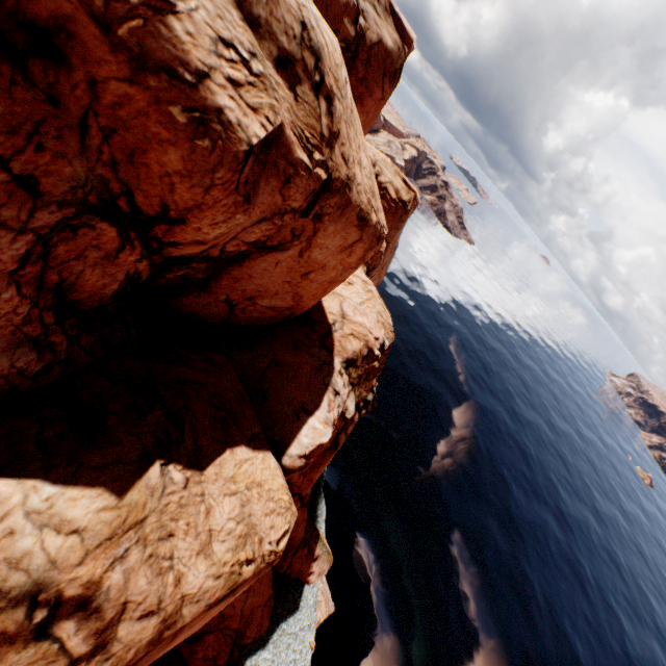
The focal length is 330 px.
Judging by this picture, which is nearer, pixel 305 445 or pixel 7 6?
pixel 7 6

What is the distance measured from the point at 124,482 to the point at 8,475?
2.37 metres

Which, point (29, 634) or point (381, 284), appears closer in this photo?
point (29, 634)

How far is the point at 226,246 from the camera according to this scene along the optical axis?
1129cm

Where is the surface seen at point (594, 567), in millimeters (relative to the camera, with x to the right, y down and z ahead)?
(46493, 41687, 59156)

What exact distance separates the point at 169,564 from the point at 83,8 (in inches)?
516

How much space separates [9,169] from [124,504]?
26.3 feet

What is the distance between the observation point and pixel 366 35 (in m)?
16.2

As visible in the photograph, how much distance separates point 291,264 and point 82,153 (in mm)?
9013

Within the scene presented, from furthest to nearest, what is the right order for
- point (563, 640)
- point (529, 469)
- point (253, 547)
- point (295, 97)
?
point (529, 469) → point (563, 640) → point (253, 547) → point (295, 97)

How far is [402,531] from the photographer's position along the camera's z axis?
3619 centimetres

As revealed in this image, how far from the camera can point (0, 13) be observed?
5871 mm

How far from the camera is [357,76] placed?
661 inches

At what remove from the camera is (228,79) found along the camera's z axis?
26.3 ft

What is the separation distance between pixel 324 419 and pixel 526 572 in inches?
1882

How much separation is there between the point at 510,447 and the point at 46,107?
2906 inches

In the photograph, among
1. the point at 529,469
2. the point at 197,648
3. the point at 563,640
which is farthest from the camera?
the point at 529,469

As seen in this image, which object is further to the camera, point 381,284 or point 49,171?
point 381,284

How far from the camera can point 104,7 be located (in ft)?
20.7

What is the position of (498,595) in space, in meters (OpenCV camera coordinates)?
(20.09, 31.81, 40.31)

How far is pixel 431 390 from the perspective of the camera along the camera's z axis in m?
55.9

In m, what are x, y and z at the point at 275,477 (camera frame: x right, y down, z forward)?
(-2.62, 6.54, 15.10)

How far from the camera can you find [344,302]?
23.5 meters
